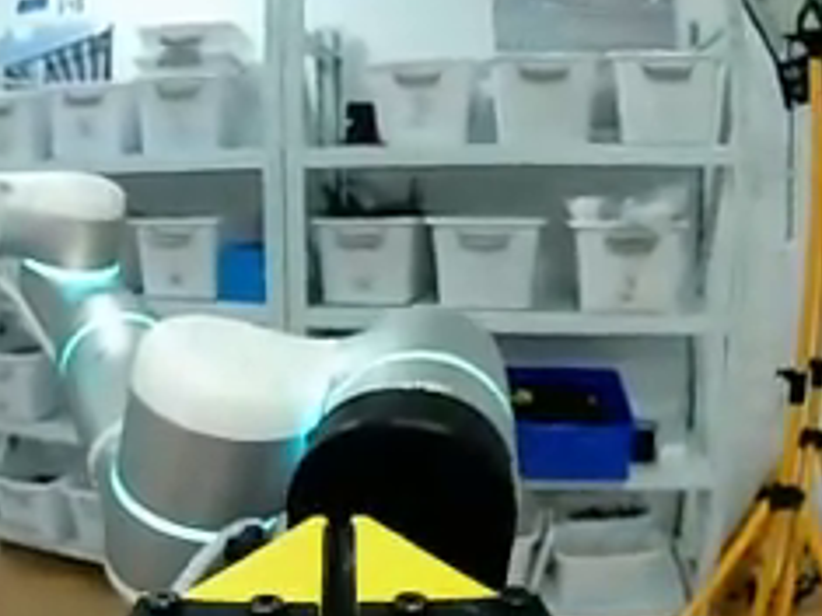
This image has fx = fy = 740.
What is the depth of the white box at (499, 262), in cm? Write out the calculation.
True span ≈ 25.5 cm
Edges: (435, 262), (536, 262)
Apparent span = 536 - 435 = 101 px
Depth = focal length · true span / apparent span = 740 · 25.5 / 101 = 186.8 cm
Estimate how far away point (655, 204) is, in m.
1.570
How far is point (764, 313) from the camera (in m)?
2.090
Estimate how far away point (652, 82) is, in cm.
167.7
